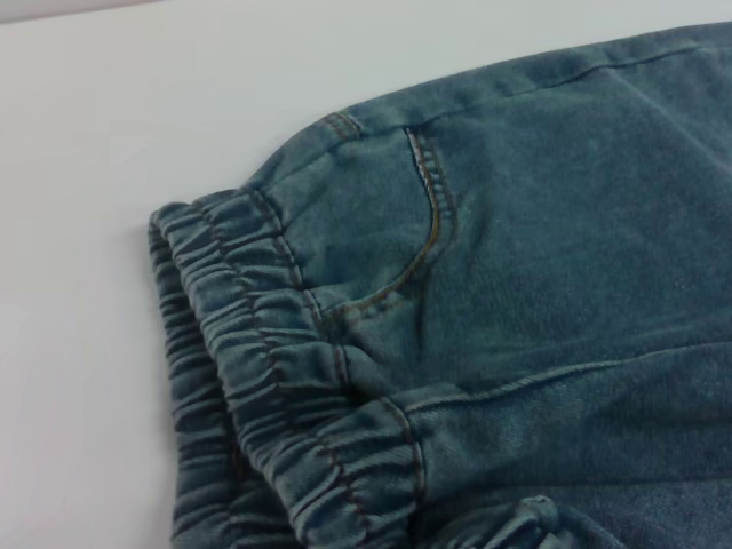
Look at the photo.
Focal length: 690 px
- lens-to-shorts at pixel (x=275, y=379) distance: 247mm
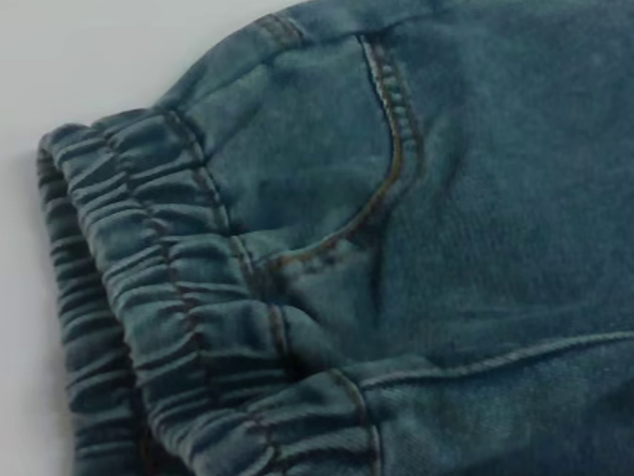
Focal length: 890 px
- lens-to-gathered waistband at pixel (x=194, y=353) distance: 248mm
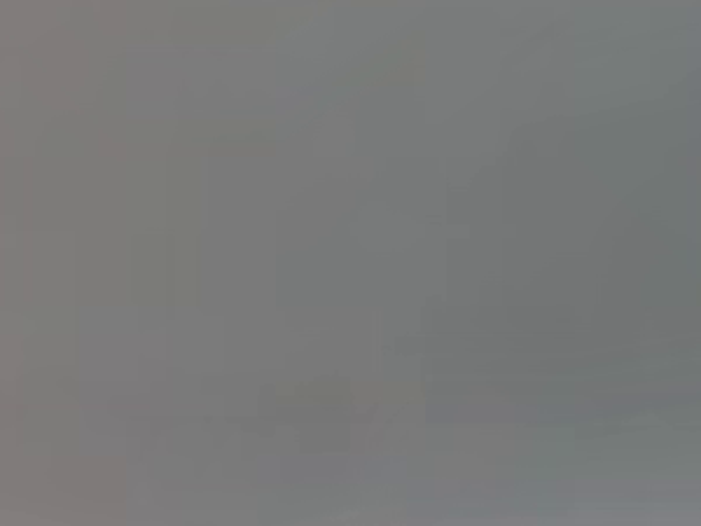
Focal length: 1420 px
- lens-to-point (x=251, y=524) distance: 393mm
